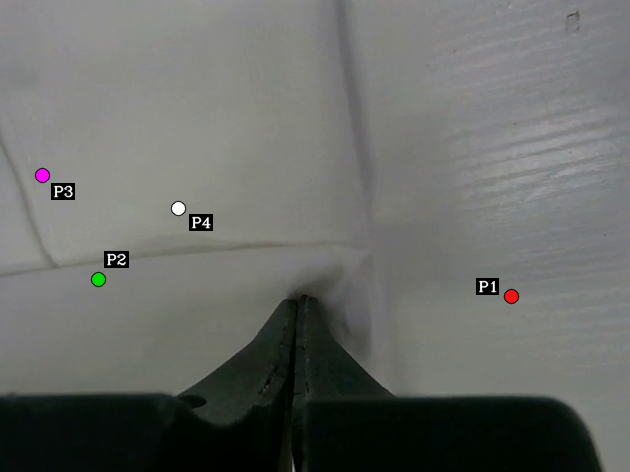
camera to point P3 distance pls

0.16 metres

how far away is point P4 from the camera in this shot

0.15 metres

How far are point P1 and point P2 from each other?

0.14 metres

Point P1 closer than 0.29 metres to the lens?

yes

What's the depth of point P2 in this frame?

0.17 metres

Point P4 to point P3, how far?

0.05 metres

